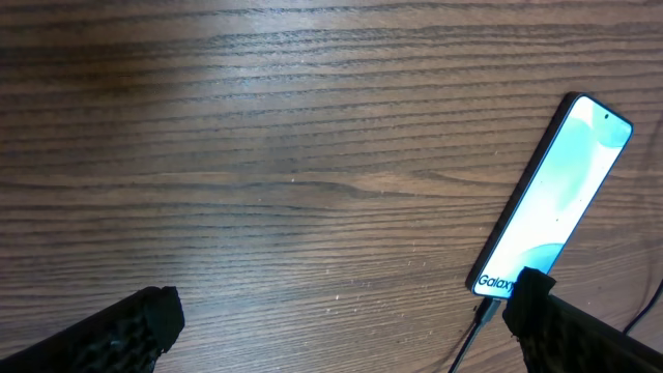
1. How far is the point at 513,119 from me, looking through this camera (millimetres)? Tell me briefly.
213 millimetres from the camera.
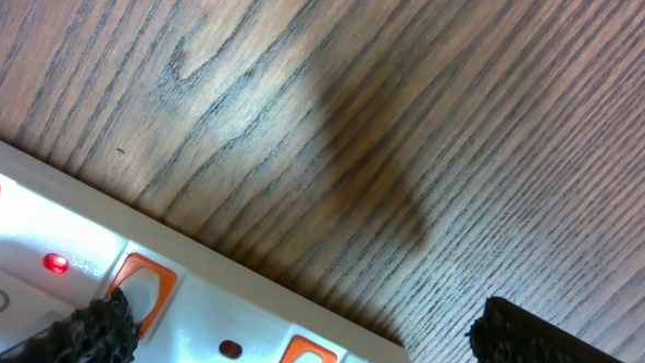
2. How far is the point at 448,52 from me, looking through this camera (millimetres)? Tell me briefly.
106 millimetres from the camera.
